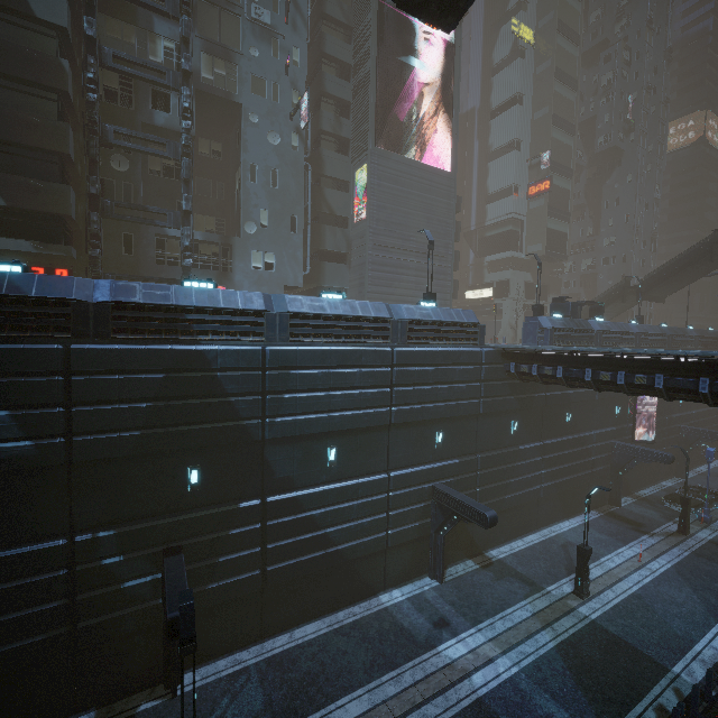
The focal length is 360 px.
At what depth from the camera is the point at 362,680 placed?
1298 cm

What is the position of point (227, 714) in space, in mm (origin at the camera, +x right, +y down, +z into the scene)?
(-4303, 11591, 11719)

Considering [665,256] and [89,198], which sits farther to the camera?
[665,256]

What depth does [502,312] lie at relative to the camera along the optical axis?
51000 millimetres

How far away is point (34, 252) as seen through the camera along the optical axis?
17.7 meters

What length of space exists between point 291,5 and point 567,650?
41.1 m

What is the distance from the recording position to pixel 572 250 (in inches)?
2453

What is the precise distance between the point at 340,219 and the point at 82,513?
2687cm

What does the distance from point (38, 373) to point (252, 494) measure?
7980 mm

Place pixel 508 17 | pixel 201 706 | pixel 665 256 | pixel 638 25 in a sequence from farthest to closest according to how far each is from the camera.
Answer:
pixel 665 256
pixel 638 25
pixel 508 17
pixel 201 706

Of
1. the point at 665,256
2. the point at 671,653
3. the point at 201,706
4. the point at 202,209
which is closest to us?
the point at 201,706

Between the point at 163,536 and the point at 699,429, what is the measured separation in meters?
42.1

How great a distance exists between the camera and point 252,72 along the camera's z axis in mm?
24812

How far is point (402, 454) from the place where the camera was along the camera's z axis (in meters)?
17.6

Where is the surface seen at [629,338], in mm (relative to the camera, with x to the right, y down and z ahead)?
(22051, -1689, 29219)

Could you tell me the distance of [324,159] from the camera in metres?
29.4

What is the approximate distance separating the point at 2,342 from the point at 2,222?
1128cm

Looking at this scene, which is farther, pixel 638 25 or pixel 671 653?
pixel 638 25

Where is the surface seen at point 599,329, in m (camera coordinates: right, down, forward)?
(17.85, -2.20, 26.62)

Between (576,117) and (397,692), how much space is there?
65965mm

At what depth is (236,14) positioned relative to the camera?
24.0 meters

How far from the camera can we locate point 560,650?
14.5 metres

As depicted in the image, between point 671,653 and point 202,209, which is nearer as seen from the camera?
point 671,653
